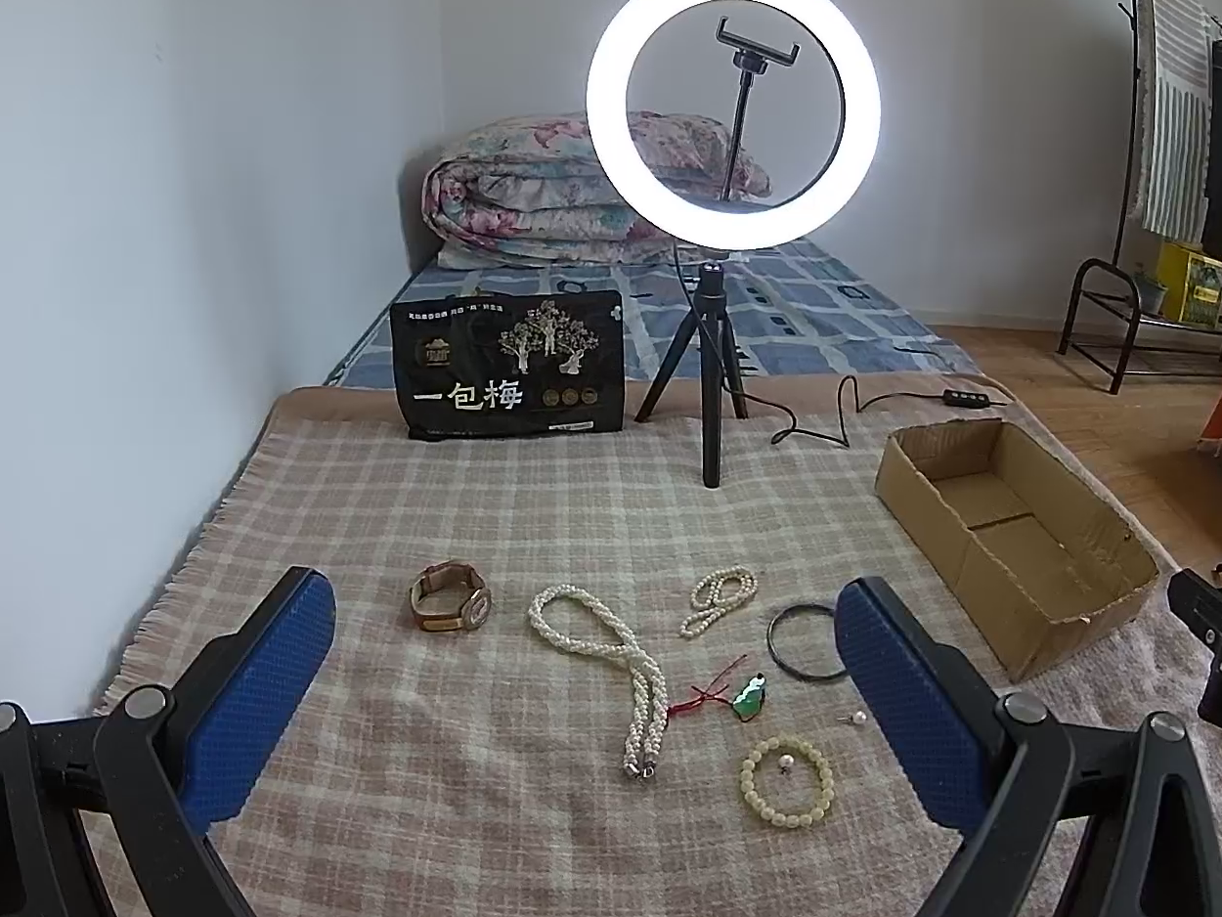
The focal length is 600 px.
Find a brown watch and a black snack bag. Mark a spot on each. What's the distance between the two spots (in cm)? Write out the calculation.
Brown watch: pixel (454, 575), depth ≈ 43.8 cm
Black snack bag: pixel (480, 364), depth ≈ 60.6 cm
Difference in the image plane ≈ 17.1 cm
Depth difference = 60.6 - 43.8 = 16.8 cm
Distance = √(difference in the image plane² + depth difference²) = √(17.1² + 16.8²) = 24.0 cm
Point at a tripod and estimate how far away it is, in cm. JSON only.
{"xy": [709, 306], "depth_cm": 55.6}
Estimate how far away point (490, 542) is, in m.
0.49
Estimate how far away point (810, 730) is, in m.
0.32
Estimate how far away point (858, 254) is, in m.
1.77
